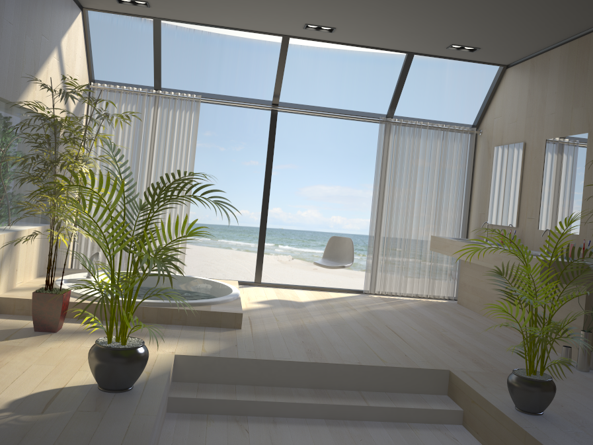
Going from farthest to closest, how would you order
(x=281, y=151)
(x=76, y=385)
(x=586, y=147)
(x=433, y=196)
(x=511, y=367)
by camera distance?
(x=281, y=151)
(x=433, y=196)
(x=586, y=147)
(x=511, y=367)
(x=76, y=385)

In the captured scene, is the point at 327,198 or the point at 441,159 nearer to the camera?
the point at 441,159

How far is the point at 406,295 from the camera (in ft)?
23.1

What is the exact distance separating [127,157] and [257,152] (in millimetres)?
10607

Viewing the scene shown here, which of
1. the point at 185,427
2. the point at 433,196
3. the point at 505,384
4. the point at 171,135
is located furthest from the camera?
the point at 433,196

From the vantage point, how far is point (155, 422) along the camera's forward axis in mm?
2720

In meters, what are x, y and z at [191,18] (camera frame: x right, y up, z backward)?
(-1.06, 2.05, -5.81)

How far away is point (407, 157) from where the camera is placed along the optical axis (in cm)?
686

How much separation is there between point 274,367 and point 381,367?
28.0 inches

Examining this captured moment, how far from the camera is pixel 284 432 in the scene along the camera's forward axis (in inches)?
134

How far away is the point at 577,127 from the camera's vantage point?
16.4 ft

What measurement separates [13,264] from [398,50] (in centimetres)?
427

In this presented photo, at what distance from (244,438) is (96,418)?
35.3 inches

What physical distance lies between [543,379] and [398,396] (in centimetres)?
100

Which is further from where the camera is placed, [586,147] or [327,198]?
[327,198]

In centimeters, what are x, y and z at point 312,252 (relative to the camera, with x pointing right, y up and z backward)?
(47, -88, -1720)

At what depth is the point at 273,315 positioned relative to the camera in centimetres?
529

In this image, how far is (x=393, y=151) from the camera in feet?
22.4

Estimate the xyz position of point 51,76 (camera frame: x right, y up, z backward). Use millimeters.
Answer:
(-2139, 1279, -5100)

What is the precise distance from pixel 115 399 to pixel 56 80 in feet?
11.1

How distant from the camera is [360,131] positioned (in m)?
17.0

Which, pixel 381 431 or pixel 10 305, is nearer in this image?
pixel 381 431

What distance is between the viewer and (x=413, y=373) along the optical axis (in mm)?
3979
